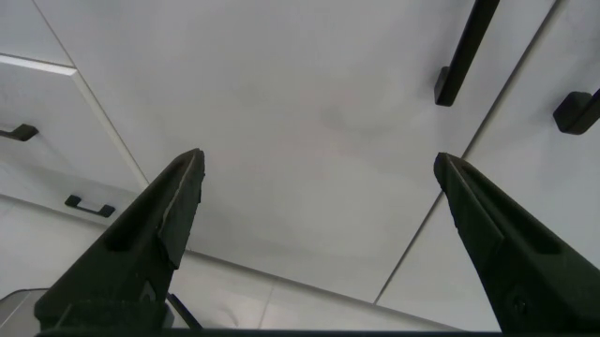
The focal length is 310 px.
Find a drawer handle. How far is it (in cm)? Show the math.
Pixel: (576, 113)
Opposite edges: (576, 92), (576, 134)
Size in pixels = 134 − 92 = 42 px
Actual size ≈ 2.8 cm
Distance = focal length × actual size ÷ size in pixels = 310 × 2.8 ÷ 42 = 20.7 cm
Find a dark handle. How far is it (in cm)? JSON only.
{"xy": [453, 73], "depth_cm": 21.2}
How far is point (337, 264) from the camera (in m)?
0.524
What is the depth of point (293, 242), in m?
0.509
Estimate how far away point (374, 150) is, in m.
0.309
